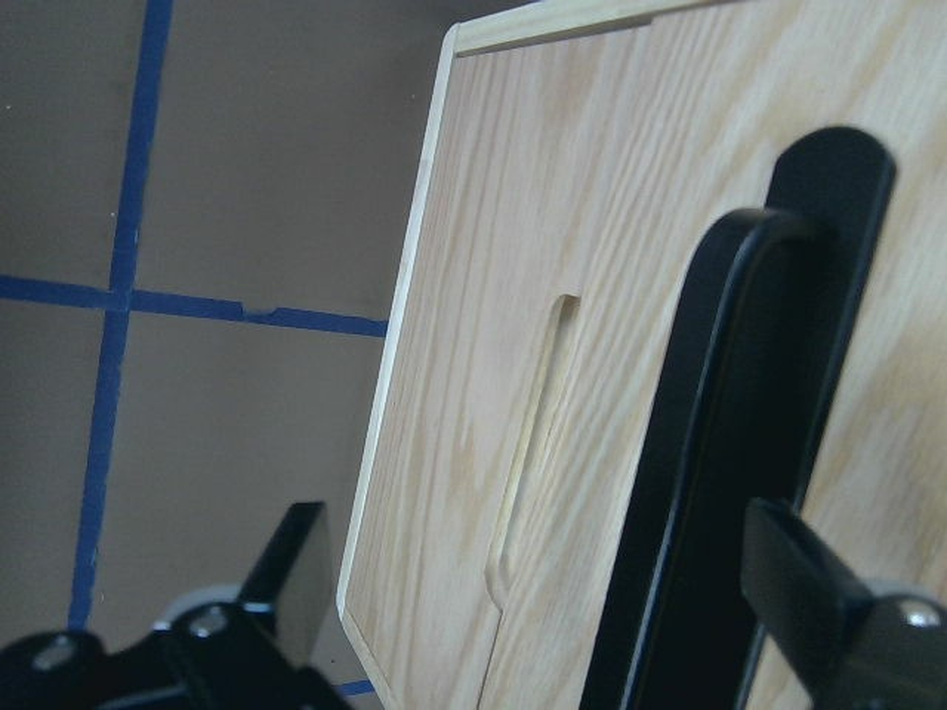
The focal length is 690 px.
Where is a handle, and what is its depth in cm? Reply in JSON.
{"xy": [771, 295], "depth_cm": 14.5}
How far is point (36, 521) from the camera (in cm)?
32.1
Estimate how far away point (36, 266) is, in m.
0.292
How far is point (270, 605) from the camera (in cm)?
10.8
